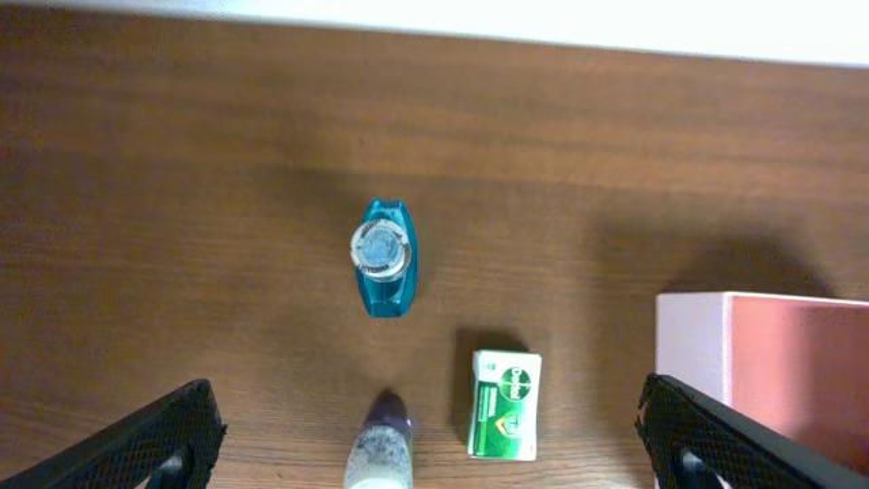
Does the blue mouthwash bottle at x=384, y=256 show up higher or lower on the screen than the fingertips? higher
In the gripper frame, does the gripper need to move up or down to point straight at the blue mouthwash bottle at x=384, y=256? down
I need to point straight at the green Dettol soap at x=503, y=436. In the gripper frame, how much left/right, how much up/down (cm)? right: 5.6 centimeters / down: 23.0 centimeters
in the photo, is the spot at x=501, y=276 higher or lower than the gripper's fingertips higher
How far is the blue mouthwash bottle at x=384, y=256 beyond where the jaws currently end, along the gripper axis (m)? approx. 0.137 meters
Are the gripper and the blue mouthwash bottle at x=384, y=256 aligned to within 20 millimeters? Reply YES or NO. NO
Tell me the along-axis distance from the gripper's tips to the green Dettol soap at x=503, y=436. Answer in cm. approx. 18.7 centimeters
